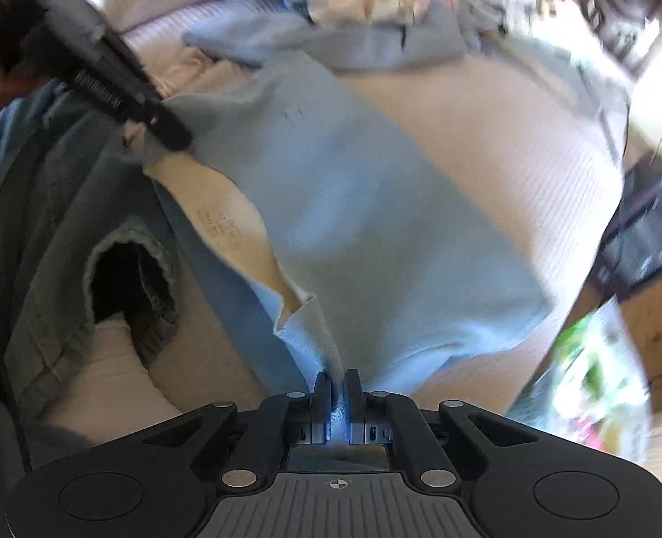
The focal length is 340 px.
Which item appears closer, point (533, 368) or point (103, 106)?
point (103, 106)

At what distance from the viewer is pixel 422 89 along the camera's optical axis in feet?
1.052

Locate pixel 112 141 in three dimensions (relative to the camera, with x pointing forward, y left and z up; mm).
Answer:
(231, 186, 113)

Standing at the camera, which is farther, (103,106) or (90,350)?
(103,106)

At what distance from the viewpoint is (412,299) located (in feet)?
0.545

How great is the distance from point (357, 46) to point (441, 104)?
10.9cm

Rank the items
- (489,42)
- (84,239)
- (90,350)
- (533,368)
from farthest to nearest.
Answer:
(489,42), (533,368), (84,239), (90,350)

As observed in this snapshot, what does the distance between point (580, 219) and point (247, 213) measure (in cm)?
32.8

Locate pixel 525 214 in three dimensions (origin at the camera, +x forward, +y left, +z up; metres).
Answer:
(0.266, -0.173, 0.052)

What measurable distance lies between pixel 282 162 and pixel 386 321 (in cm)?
12.6

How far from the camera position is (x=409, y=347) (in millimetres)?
160

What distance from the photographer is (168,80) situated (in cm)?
30.5

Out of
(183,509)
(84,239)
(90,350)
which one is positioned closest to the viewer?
(183,509)

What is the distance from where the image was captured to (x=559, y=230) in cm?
27.2

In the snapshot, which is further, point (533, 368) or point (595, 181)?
point (595, 181)

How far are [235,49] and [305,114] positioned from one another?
0.171 m

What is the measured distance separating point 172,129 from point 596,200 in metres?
0.448

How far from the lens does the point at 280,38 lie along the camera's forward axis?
11.90 inches

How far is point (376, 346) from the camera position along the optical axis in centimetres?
16.4

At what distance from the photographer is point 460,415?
7.6 centimetres

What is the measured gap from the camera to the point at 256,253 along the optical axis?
0.625 feet

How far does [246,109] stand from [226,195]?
7.4 cm

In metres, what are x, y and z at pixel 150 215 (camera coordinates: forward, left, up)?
(0.231, 0.137, 0.043)
